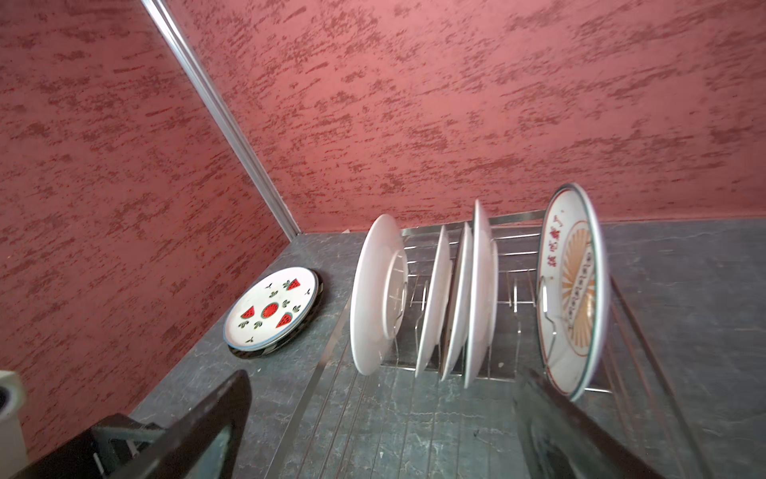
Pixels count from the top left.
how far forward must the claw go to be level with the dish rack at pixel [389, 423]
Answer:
14.6 cm
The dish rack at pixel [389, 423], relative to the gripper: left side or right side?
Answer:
right
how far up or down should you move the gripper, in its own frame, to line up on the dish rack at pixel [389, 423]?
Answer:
down 27.6 cm
